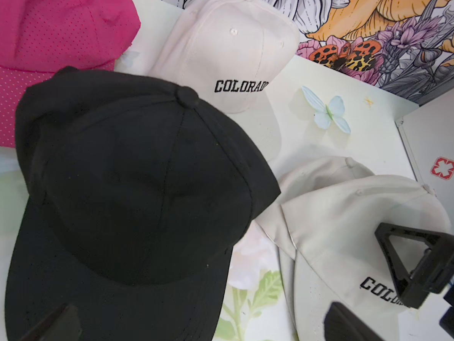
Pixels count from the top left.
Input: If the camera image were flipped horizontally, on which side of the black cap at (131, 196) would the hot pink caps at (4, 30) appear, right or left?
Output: right
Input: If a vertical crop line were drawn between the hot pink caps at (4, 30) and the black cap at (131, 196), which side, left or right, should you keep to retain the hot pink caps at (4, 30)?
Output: left
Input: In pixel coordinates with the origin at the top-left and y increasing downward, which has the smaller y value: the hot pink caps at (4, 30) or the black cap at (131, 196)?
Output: the hot pink caps
